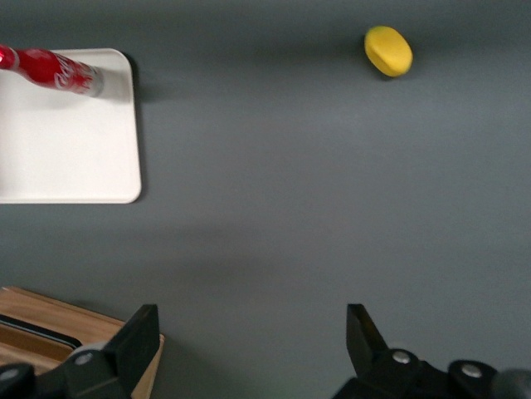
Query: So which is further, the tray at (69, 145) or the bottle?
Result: The tray.
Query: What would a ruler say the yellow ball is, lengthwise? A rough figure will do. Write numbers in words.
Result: Nine centimetres.
